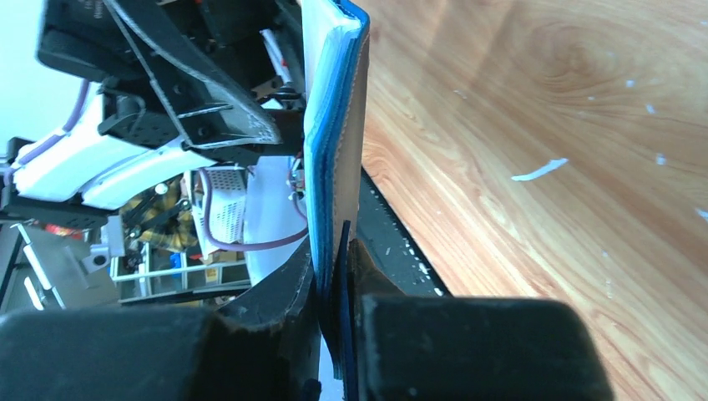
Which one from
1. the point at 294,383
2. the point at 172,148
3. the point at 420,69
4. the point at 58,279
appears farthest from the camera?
the point at 58,279

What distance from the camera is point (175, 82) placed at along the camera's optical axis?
22.9 cm

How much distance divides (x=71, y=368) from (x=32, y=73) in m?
0.77

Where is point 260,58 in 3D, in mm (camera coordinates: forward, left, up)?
(276, 69, 108)

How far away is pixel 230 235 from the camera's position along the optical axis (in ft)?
3.23

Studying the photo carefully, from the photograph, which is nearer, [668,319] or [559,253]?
[668,319]

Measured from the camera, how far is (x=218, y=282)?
424.0cm

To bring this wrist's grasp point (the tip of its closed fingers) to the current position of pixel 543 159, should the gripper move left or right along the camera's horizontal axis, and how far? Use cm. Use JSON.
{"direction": "right", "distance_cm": 10.9}

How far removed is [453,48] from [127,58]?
0.25 m

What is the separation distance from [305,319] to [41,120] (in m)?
0.78

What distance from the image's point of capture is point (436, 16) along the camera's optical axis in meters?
0.26

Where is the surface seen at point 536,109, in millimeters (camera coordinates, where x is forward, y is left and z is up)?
(191, -100, 48)

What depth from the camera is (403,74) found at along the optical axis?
0.30 meters

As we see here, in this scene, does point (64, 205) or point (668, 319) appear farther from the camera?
point (64, 205)

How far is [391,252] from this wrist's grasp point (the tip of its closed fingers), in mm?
187

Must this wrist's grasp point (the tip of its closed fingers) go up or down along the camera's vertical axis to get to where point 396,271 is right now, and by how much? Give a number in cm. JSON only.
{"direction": "down", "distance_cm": 4.7}

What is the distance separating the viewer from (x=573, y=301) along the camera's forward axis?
180 mm

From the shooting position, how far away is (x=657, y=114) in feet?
0.47

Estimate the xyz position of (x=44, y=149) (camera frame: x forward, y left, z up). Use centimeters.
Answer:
(40.3, 34.8, 5.5)

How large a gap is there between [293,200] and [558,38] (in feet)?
1.40

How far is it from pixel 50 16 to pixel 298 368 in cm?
29.5

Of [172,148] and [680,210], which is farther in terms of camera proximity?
[172,148]

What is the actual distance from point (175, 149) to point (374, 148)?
24.6cm

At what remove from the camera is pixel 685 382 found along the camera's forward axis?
14.2 cm

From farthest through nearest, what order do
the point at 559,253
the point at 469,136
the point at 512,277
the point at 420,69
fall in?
the point at 420,69 → the point at 469,136 → the point at 512,277 → the point at 559,253

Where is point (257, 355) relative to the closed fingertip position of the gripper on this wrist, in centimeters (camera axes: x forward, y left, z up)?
(-9.9, 0.7, -0.4)

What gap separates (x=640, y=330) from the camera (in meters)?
0.15
